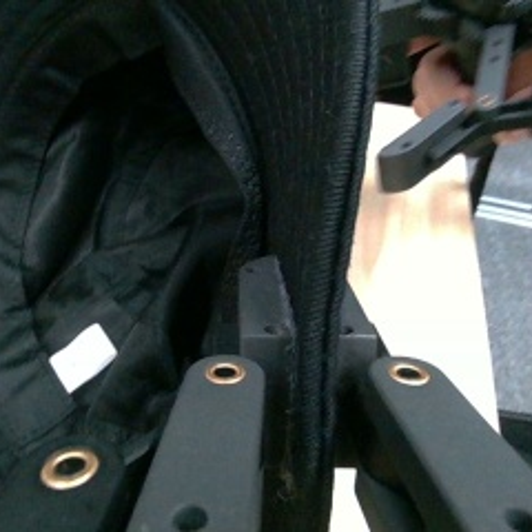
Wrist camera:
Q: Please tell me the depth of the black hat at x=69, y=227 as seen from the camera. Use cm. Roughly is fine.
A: Approximately 26 centimetres.
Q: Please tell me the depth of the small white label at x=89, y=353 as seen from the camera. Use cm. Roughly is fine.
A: Approximately 24 centimetres.
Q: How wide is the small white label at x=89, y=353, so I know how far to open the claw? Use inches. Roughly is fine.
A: Approximately 1 inch.
